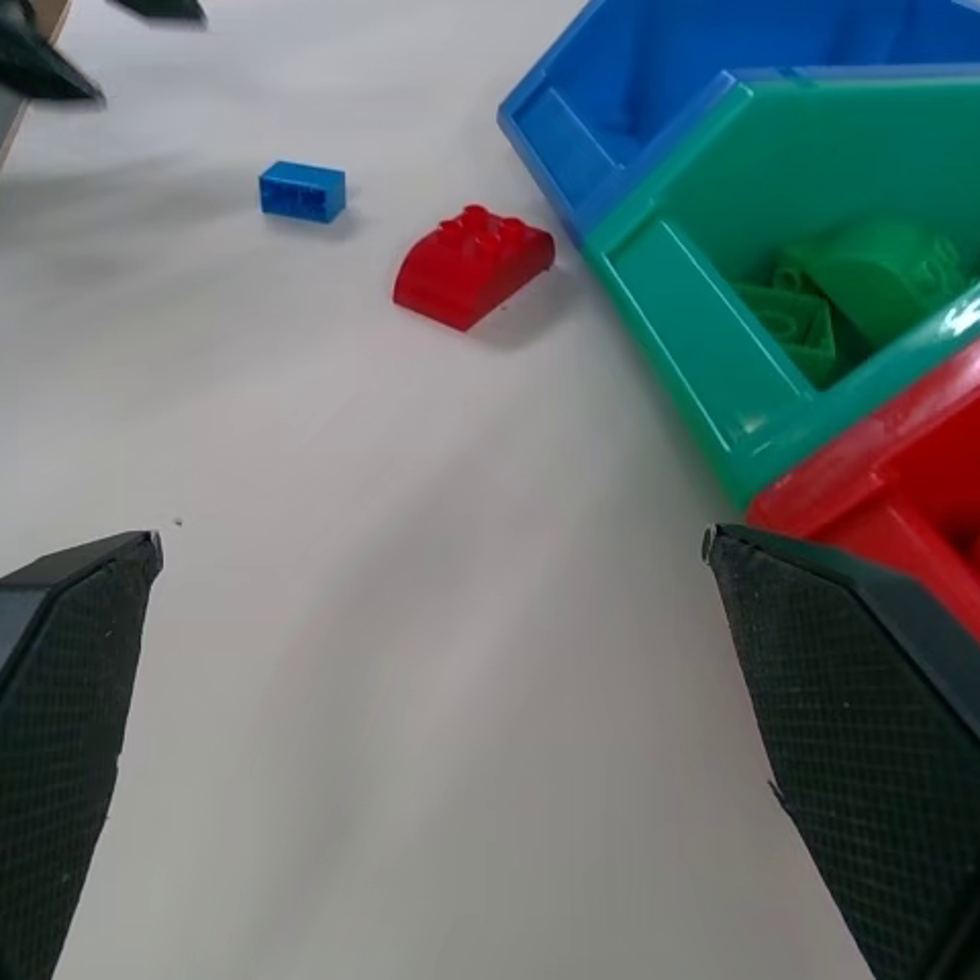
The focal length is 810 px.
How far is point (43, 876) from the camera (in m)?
0.067
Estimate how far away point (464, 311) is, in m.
0.280
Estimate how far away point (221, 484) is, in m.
0.236
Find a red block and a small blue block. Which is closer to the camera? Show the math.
Red block: pixel (480, 256), depth: about 28.1 cm
Small blue block: pixel (303, 192), depth: about 32.8 cm
Depths: 28.1 < 32.8
Answer: red block
